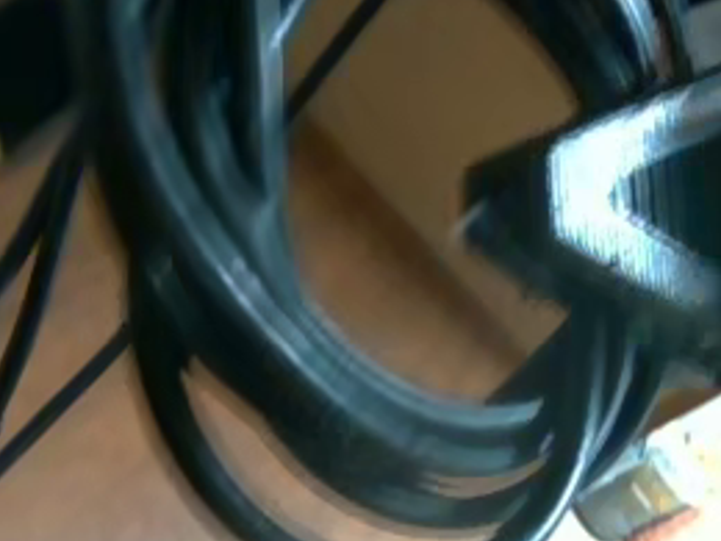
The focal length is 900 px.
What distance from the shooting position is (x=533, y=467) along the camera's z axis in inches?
5.46

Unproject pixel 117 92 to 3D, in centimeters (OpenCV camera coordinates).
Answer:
(-2.5, -1.8, 9.7)

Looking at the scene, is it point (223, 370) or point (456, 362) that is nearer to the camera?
point (223, 370)

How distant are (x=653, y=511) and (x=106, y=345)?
7.313 ft

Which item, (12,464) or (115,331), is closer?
(12,464)

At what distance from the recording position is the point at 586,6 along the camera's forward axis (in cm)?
15.5

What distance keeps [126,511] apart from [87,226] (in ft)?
0.66

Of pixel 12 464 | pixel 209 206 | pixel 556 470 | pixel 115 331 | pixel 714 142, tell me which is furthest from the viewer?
pixel 115 331

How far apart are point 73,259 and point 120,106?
1.646 ft

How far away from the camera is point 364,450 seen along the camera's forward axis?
0.375ft

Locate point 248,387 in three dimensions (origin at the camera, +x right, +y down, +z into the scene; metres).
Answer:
(-0.013, 0.014, 0.106)

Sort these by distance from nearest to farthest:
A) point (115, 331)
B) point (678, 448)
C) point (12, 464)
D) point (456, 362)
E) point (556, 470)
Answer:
point (556, 470)
point (12, 464)
point (115, 331)
point (456, 362)
point (678, 448)

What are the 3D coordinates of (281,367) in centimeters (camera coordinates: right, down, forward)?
(-0.9, 1.1, 10.3)

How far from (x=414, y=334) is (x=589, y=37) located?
64.5 centimetres

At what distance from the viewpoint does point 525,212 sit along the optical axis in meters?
0.14

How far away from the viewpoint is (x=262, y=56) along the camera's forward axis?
10.3cm

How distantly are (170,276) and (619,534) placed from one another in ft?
8.70

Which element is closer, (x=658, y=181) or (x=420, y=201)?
(x=658, y=181)

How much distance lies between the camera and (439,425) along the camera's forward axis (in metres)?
0.12

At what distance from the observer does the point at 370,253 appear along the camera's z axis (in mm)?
826

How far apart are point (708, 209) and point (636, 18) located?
0.04m

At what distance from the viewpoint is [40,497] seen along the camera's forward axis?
46.2 cm

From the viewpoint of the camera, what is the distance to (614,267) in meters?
0.15
